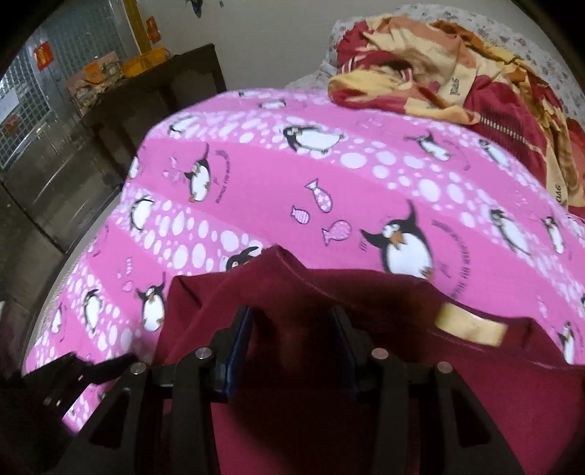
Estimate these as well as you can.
**Question:** Given the spot at pixel (436, 303) and the spot at pixel (184, 222), return the one farther from the camera.
**Answer:** the spot at pixel (184, 222)

**Question:** what depth is the spot at pixel (223, 145) at
No need to be exact.
**Answer:** 19 cm

**Question:** The spot at pixel (366, 78) — depth? No need to be exact.
**Answer:** 25 cm

**Question:** Compute the depth difference, the spot at pixel (345, 114) minus the spot at pixel (325, 183). No need to be exact.
**Answer:** 7 cm

**Question:** distance camera the spot at pixel (290, 241)
No need to be exact.
**Answer:** 16 cm

**Question:** Estimate the real-world distance between the spot at pixel (366, 78) and the spot at pixel (436, 303). No need to be exact.
**Answer:** 33 cm

**Question:** So how far is the spot at pixel (290, 241) from the spot at pixel (325, 183)? No need to be exact.
**Answer:** 5 cm

